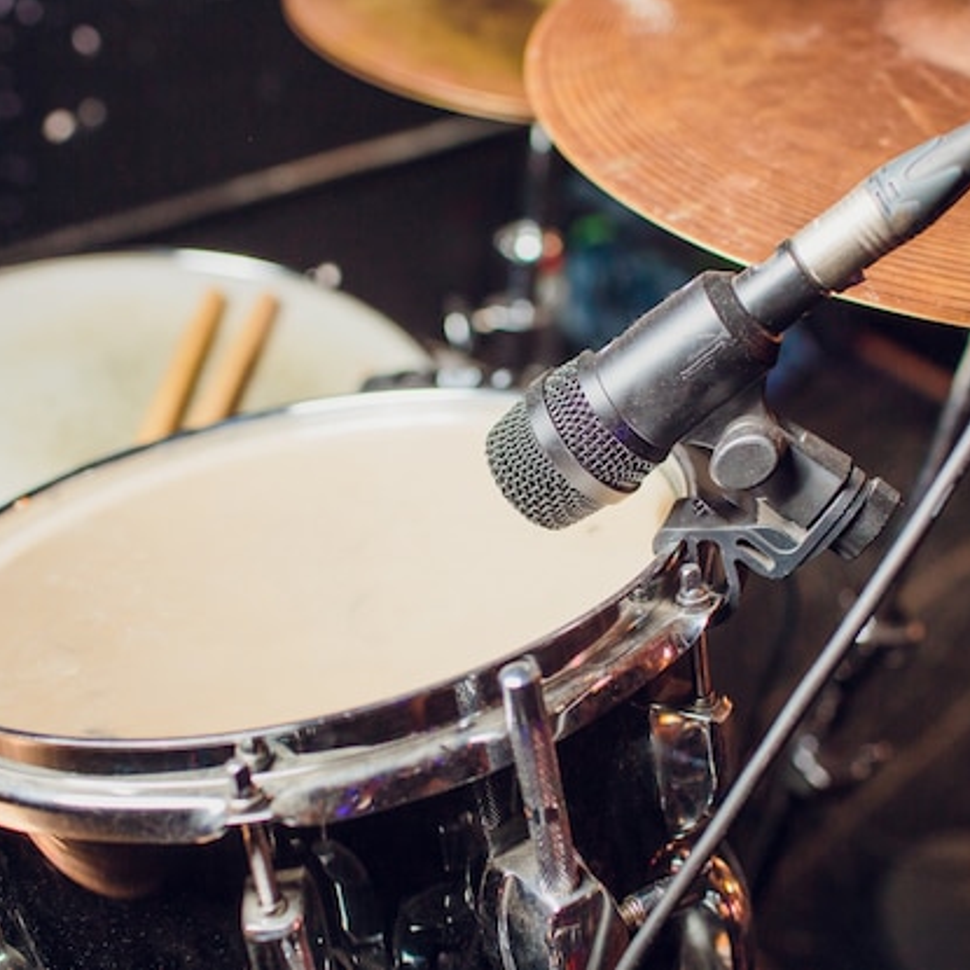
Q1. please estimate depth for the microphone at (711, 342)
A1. 53.9 centimeters

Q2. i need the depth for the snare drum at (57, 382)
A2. 90.3 centimeters

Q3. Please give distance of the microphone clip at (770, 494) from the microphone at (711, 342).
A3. 6.1 centimeters

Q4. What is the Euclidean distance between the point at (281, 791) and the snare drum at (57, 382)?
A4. 44.6 centimeters

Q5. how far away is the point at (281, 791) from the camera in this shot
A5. 52.0 centimeters

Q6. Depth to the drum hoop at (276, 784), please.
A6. 52.1 centimeters

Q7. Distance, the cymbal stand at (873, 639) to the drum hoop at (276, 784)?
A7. 45.7 centimeters

